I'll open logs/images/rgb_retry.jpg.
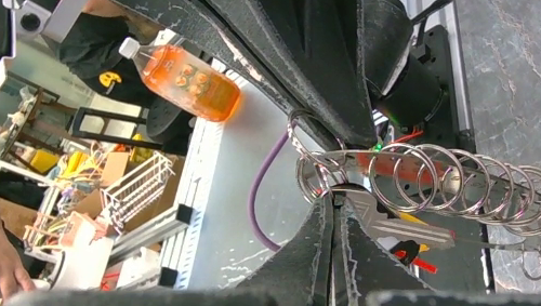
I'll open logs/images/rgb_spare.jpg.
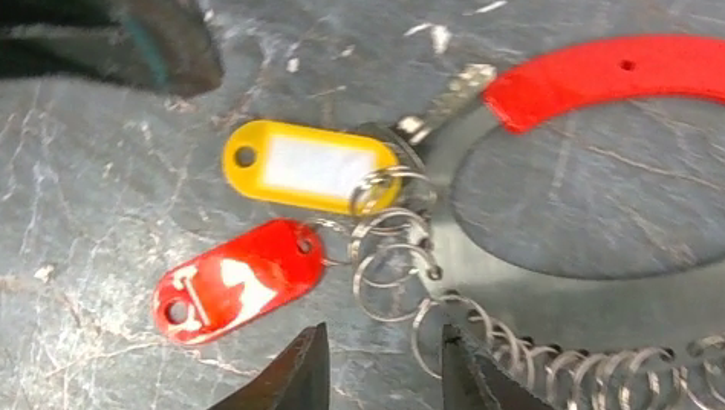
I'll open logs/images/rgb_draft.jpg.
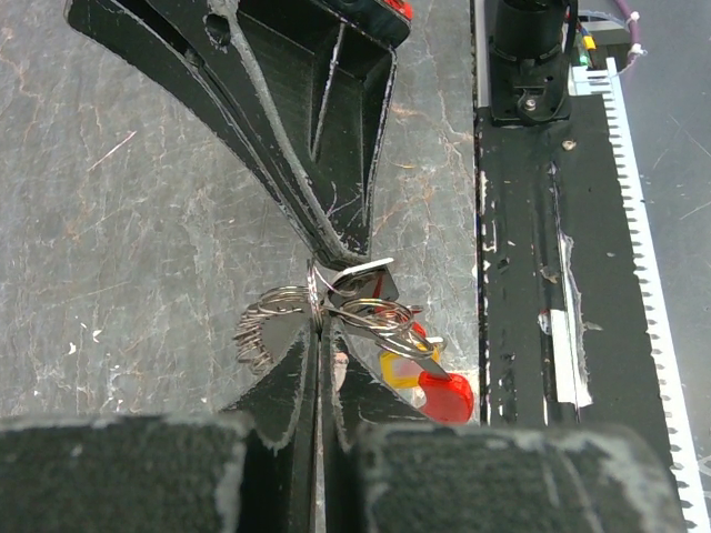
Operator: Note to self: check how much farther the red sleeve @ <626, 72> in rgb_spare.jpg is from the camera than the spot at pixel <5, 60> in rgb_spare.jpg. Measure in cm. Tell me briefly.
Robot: Estimated 8 cm.
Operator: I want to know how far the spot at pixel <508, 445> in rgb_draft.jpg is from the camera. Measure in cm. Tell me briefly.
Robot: That's 3 cm.
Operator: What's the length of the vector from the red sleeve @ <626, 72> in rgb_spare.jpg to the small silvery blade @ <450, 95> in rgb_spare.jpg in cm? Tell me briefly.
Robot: They're about 5 cm apart.
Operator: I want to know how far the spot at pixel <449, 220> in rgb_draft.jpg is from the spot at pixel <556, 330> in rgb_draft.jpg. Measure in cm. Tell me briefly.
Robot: 12 cm or so.
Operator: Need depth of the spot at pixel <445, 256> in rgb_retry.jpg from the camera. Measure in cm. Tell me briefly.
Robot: The depth is 37 cm.
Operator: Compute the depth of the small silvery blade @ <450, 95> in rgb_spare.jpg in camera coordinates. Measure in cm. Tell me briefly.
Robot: Its depth is about 19 cm.
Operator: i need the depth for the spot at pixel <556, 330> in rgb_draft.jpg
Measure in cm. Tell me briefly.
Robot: Its depth is about 37 cm.
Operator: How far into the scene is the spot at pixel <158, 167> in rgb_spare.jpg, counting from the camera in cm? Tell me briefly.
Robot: That's 19 cm.
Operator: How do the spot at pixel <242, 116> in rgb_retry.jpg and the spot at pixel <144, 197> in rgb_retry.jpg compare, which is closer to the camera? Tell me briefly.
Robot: Pretty sure it's the spot at pixel <242, 116> in rgb_retry.jpg.
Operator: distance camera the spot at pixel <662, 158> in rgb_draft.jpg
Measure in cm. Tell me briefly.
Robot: The camera is 42 cm from the spot at pixel <662, 158> in rgb_draft.jpg.
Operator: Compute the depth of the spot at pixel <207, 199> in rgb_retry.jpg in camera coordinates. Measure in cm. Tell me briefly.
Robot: I'd say 78 cm.
